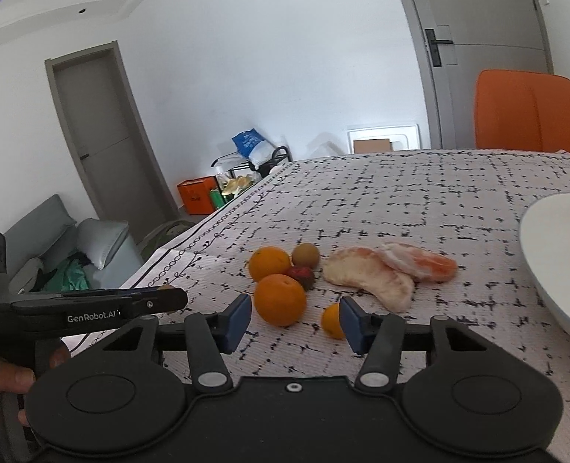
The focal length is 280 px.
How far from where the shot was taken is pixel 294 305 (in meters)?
0.196

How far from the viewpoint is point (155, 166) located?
96.86 inches

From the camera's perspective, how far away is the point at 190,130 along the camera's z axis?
227.5 centimetres

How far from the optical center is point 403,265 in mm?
195

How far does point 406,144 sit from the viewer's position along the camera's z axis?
59.88 inches

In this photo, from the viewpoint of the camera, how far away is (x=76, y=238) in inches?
63.29

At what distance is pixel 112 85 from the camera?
6.600 feet

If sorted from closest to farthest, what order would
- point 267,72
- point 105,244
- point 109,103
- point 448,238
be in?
1. point 448,238
2. point 105,244
3. point 267,72
4. point 109,103

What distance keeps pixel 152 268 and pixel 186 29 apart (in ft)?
7.402

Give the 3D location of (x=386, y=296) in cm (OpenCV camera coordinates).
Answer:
(7.5, 4.8, 19.1)

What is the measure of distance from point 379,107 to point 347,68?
0.318 m

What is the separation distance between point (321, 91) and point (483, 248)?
1690 mm

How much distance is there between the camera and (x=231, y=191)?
7.030ft

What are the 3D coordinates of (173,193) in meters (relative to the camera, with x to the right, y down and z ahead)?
(-1.144, -0.388, 2.666)

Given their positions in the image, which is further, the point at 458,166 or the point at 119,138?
the point at 119,138

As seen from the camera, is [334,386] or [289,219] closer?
[334,386]

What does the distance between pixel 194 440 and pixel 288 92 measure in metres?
1.957
